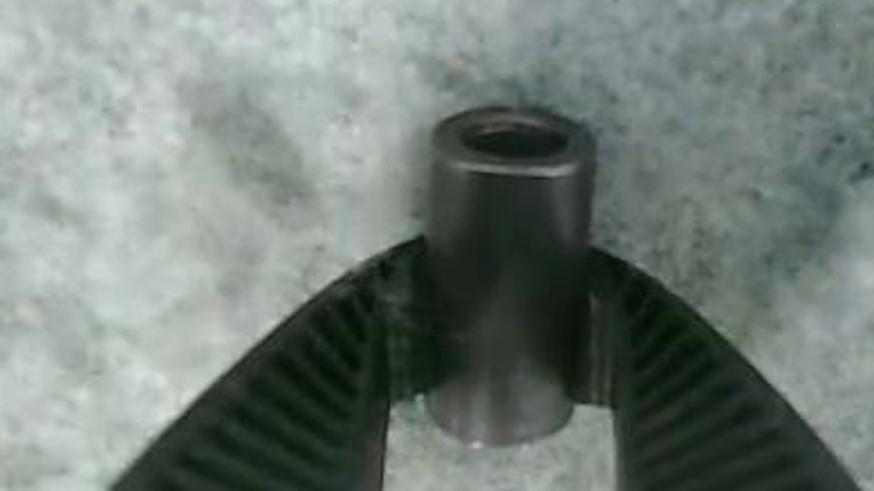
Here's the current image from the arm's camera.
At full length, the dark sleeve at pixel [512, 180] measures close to 4 cm.
